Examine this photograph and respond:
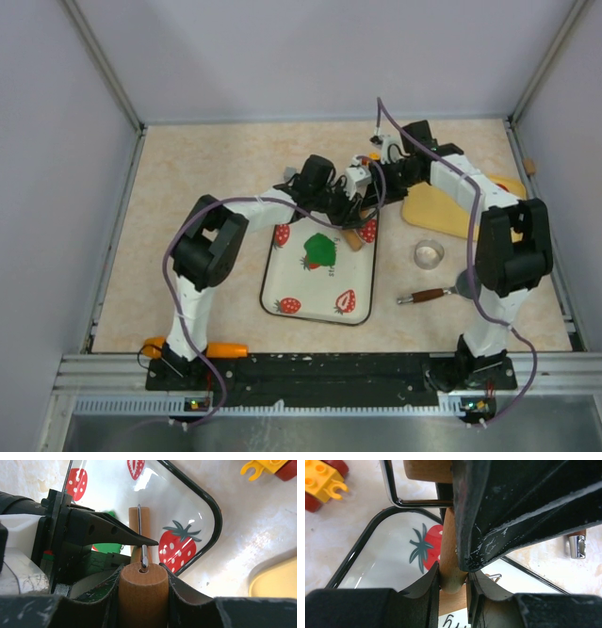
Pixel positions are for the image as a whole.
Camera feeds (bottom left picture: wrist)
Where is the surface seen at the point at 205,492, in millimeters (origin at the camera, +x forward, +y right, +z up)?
(186, 70, 65)

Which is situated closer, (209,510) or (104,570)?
(104,570)

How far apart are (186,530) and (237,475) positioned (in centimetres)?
8.7

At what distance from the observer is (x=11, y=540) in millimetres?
72

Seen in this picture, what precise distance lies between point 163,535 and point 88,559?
11.8cm

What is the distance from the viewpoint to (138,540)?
165 mm

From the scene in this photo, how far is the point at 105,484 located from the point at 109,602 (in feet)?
0.857

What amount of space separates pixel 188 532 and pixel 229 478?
0.081m

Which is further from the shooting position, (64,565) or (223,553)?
(223,553)

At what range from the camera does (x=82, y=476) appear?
0.911ft

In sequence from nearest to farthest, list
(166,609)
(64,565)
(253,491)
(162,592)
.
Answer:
(166,609)
(162,592)
(64,565)
(253,491)

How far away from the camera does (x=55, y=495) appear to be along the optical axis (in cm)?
9.5

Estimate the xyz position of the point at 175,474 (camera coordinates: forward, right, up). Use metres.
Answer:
(0.200, 0.035, 0.094)

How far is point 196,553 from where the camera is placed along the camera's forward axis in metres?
0.215

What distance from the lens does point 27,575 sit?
61mm

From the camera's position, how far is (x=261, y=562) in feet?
0.594

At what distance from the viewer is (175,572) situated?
9.22 inches
